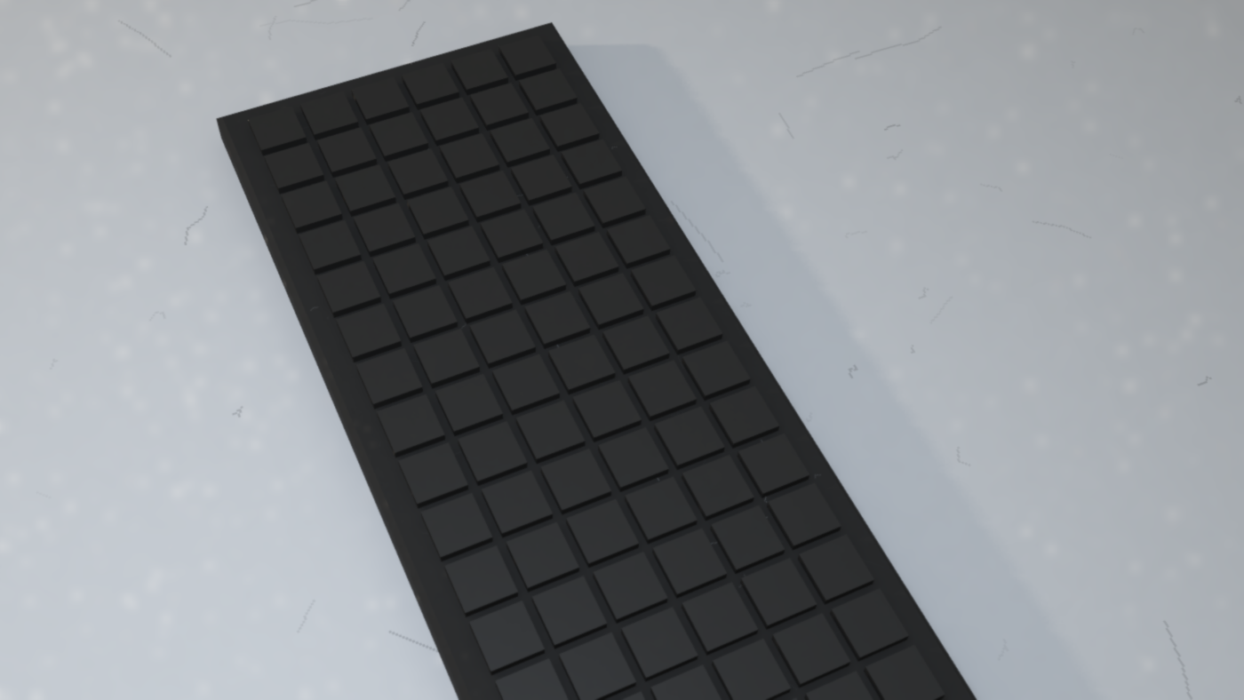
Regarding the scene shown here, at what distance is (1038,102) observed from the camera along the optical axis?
56.1 centimetres

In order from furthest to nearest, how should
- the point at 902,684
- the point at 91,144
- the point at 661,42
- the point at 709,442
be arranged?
the point at 661,42 → the point at 91,144 → the point at 709,442 → the point at 902,684

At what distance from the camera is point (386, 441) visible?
1.463ft

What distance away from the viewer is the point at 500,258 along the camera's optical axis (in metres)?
0.485

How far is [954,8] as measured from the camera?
1.935 feet

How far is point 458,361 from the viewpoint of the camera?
1.510ft

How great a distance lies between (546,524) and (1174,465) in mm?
203

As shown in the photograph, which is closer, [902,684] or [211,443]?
[902,684]

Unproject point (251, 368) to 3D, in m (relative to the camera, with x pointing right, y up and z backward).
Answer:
(-0.120, -0.006, -0.476)

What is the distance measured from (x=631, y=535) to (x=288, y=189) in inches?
6.89

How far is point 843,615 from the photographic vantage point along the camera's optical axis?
41.6 cm

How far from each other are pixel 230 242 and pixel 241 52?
93mm

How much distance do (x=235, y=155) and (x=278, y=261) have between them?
0.165ft

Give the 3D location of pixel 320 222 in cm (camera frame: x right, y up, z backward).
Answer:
(-10.1, 4.3, -49.1)

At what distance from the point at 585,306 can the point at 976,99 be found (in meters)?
0.188

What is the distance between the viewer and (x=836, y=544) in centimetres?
42.9

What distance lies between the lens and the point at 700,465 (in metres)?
0.446

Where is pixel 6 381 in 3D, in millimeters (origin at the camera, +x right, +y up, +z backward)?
(-196, -10, -469)

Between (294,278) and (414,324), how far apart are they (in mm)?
45

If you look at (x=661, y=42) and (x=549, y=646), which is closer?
(x=549, y=646)

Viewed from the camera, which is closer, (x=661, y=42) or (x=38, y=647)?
(x=38, y=647)

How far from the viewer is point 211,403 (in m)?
0.467

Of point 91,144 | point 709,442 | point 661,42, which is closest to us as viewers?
point 709,442
